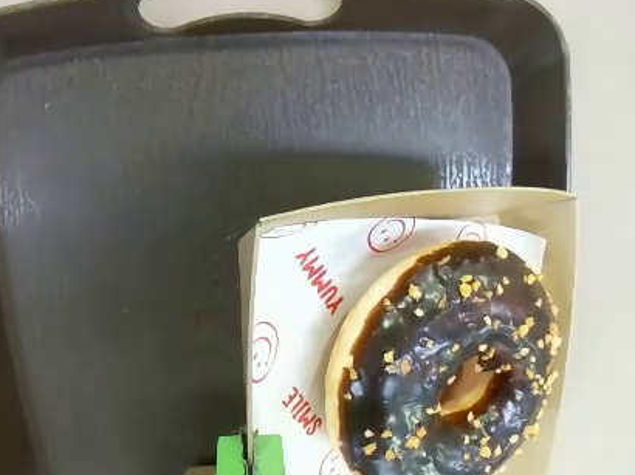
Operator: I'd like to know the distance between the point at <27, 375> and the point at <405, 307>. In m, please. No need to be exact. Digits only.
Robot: 0.20
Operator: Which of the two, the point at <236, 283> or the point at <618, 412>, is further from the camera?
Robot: point at <618, 412>
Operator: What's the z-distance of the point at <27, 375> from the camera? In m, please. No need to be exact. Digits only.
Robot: 0.25
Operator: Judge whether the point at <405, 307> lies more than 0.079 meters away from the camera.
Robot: Yes.
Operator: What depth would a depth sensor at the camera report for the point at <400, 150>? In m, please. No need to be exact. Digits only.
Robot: 0.25
